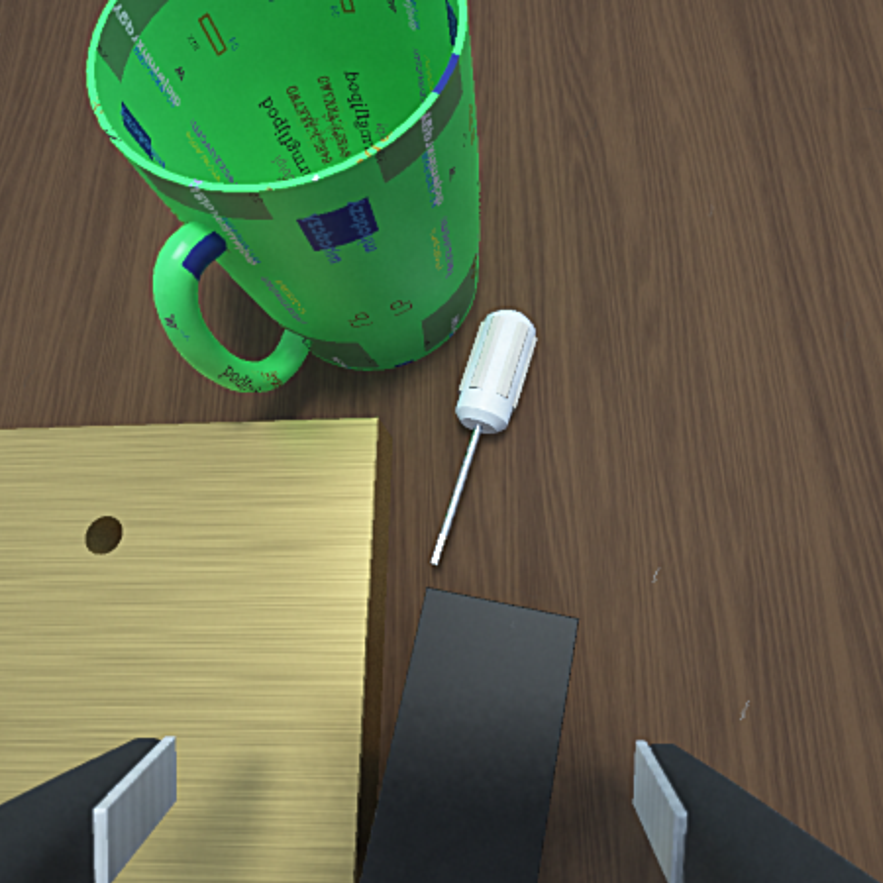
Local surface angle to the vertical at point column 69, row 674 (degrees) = 90
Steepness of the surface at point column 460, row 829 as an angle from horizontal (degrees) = 0
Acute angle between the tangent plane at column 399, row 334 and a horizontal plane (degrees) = 85
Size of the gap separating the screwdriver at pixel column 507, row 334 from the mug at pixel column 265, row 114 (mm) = 10
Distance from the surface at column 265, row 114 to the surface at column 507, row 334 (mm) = 112
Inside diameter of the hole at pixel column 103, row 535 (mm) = 13
